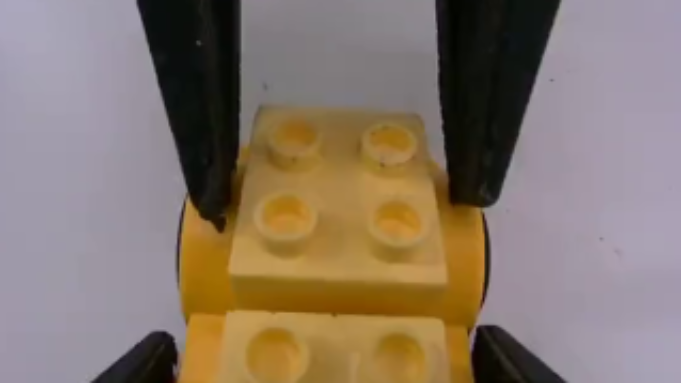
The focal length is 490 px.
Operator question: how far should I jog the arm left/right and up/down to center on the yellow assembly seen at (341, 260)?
0.1 cm right; 3.1 cm up.
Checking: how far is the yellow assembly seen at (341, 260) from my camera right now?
7.1 cm.
